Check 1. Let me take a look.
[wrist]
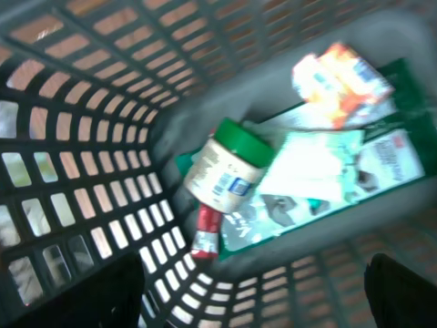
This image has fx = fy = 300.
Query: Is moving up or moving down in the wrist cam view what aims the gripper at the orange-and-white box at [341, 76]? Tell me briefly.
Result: Up from the camera's view.
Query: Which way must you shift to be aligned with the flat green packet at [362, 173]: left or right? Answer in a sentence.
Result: I'd say right.
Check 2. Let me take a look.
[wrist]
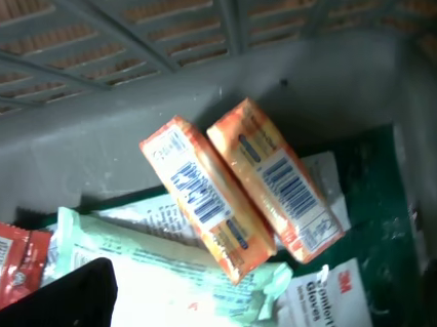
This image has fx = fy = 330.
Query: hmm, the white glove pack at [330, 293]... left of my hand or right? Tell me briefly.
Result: Right, judging by the image.
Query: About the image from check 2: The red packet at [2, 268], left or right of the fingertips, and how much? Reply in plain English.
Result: Roughly 14.9 cm to the left for the red packet at [2, 268].
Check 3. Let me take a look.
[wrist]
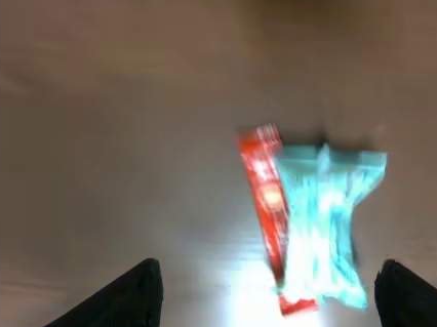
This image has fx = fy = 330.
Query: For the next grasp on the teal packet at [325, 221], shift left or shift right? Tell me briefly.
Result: Looks like right.
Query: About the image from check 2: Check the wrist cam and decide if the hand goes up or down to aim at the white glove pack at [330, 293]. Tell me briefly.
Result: Down, in its own frame.
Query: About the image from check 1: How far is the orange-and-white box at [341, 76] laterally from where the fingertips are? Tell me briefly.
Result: About 9.0 cm to the right.
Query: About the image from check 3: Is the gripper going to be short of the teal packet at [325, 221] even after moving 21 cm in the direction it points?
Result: No
